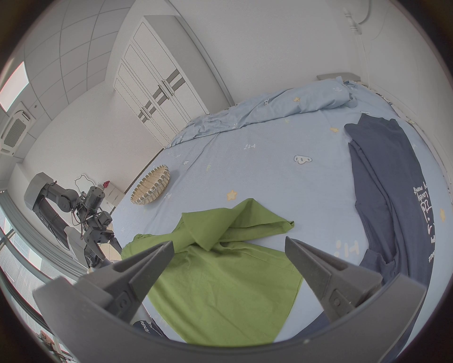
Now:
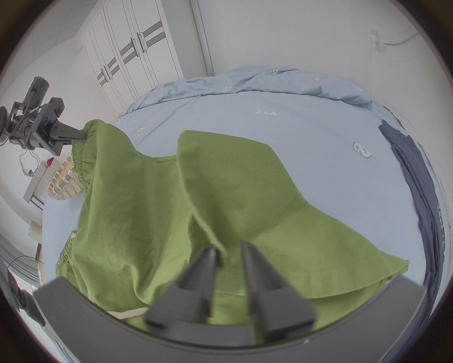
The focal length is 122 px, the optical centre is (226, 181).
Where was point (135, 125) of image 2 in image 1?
[181, 159]
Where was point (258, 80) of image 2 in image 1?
[253, 115]
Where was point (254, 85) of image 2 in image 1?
[251, 120]
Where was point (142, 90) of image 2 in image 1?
[179, 124]
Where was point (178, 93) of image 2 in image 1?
[205, 131]
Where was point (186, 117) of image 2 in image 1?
[210, 153]
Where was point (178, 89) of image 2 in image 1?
[205, 128]
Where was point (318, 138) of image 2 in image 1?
[271, 158]
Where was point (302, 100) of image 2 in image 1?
[281, 125]
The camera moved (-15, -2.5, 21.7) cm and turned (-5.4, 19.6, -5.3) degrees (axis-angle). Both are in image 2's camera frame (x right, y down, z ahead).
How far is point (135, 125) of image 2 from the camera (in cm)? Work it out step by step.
In image 1: (181, 159)
Lens distortion: too large to triangulate
Depth by eye ≈ 41.1 cm
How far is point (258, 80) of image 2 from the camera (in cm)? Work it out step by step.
In image 1: (253, 115)
Lens distortion: too large to triangulate
Depth by eye ≈ 39.0 cm
